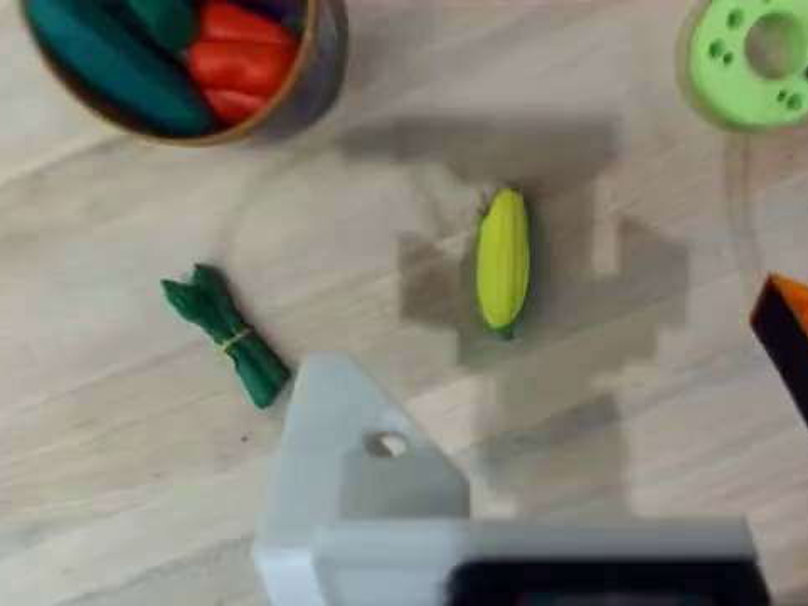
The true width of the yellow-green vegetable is 3.4 cm.
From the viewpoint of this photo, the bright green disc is 40.4 cm away.
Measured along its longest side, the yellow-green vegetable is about 9.3 cm.
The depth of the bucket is 34.1 cm.
